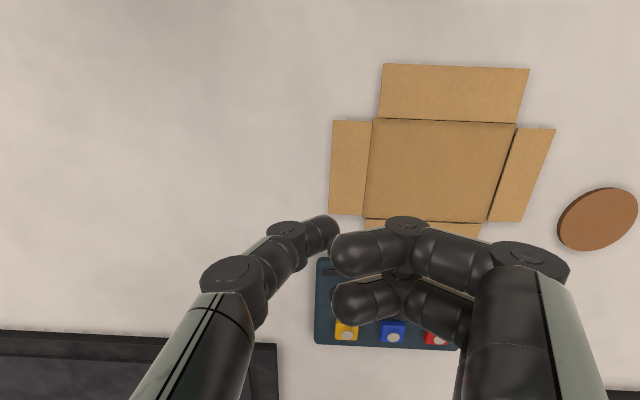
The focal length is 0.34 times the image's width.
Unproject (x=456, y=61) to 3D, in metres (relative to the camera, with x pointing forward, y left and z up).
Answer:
(0.276, -0.159, 0.161)

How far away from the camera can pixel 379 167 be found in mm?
320

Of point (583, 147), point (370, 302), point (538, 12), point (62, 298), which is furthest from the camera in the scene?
point (62, 298)

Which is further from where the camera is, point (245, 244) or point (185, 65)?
point (245, 244)

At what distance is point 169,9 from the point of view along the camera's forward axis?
0.265 meters

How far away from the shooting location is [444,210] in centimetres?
34.1

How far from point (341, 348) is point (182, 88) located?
50.0 cm

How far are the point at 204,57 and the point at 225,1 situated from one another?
0.206 feet

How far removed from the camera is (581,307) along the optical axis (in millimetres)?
403

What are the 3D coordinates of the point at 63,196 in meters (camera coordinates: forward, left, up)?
(0.353, 0.382, 0.005)

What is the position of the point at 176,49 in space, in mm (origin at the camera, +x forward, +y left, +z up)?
(279, 169, 177)

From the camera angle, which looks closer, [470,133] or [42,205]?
[470,133]

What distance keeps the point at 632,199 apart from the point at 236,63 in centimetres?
55.3

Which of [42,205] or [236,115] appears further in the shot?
[42,205]

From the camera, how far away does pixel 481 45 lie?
27.0 cm

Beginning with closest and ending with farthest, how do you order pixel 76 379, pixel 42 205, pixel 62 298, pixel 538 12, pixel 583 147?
pixel 538 12 < pixel 583 147 < pixel 42 205 < pixel 62 298 < pixel 76 379

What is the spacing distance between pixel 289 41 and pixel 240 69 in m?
0.067

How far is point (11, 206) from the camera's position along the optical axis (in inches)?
14.23

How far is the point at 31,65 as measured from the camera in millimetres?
289

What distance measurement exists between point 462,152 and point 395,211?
11.5cm

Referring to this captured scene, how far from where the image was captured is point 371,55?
27.6 centimetres

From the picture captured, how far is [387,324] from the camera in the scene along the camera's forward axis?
1.262ft

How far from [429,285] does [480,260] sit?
0.085ft
